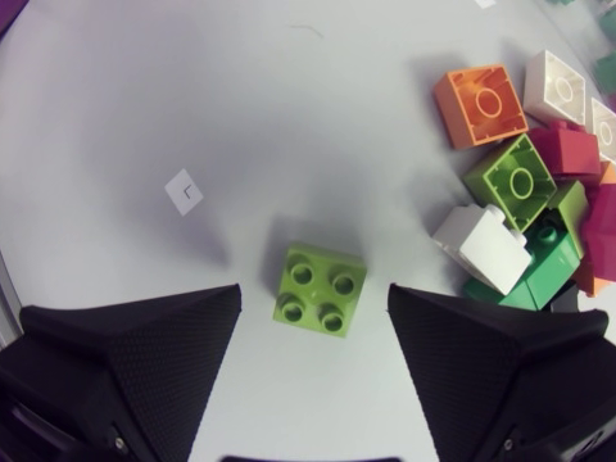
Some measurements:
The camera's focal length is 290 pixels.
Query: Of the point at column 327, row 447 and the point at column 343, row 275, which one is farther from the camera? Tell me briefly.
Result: The point at column 327, row 447 lies farther out.
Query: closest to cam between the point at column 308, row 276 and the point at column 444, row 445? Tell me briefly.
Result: Should be the point at column 444, row 445.
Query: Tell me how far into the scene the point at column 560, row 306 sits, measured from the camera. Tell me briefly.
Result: Somewhere near 9 centimetres.
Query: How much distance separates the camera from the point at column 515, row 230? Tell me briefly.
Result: 10 centimetres, roughly.
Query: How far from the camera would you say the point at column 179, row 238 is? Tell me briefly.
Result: It's about 14 centimetres away.
